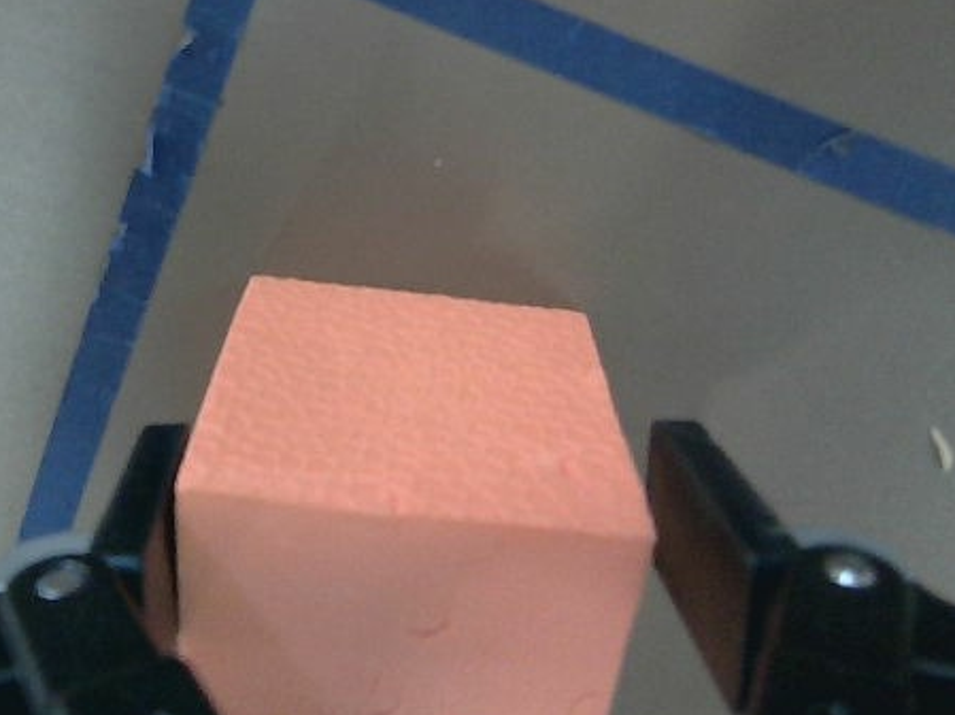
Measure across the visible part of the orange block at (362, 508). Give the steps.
Real span: about 6.1 cm
Opposite edges: (177, 508), (645, 508)
Apparent span = 645 - 177 = 468 px
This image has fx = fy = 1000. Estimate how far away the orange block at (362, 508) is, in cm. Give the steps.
Distance from the camera = focal length * real span / apparent span = 1000 * 6.1 / 468 = 13.0 cm
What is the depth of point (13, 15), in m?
0.164
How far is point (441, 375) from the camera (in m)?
0.158
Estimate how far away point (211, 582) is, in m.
0.133
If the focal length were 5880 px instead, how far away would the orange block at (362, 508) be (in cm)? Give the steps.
Distance from the camera = focal length * real span / apparent span = 5880 * 6.1 / 468 = 76.6 cm
